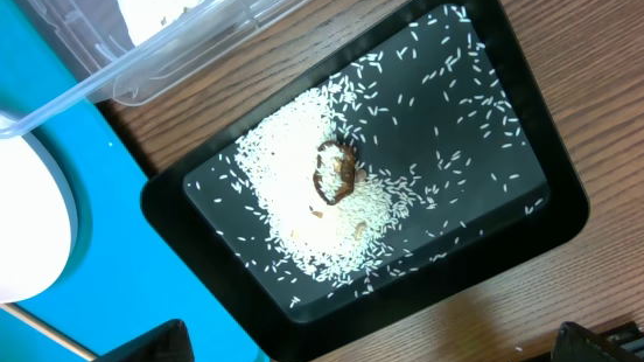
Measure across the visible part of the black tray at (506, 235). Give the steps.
True span ≈ 27.3 cm
Opposite edges: (187, 262), (539, 96)
Span in the image = √((539 − 187)² + (262 − 96)²) = 389 px
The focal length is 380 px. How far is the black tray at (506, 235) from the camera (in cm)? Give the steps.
Distance from the camera = focal length × true span ÷ span in the image = 380 × 27.3 ÷ 389 = 26.7 cm
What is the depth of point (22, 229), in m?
0.316
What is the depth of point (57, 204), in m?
0.298
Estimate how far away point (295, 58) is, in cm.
26.3
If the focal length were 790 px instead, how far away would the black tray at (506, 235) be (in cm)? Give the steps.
Distance from the camera = focal length × true span ÷ span in the image = 790 × 27.3 ÷ 389 = 55.4 cm
